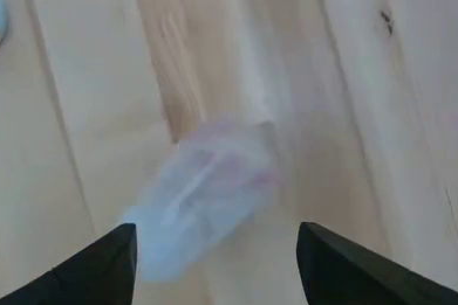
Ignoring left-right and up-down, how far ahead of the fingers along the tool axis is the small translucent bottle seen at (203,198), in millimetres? ~52 mm
